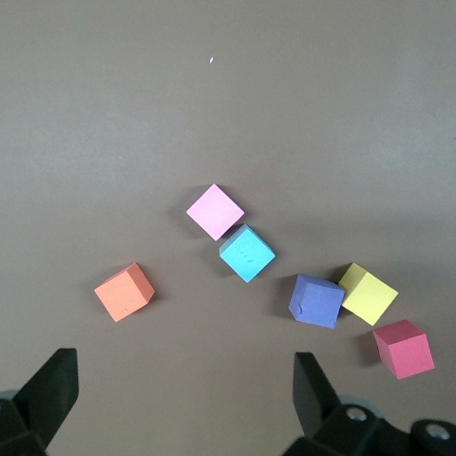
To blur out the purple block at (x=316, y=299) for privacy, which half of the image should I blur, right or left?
Right
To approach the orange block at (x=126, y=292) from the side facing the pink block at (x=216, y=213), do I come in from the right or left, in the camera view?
Right
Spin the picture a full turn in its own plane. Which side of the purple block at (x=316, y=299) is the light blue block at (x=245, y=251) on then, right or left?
Left
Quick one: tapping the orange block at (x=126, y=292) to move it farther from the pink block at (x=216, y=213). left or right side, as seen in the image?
Right
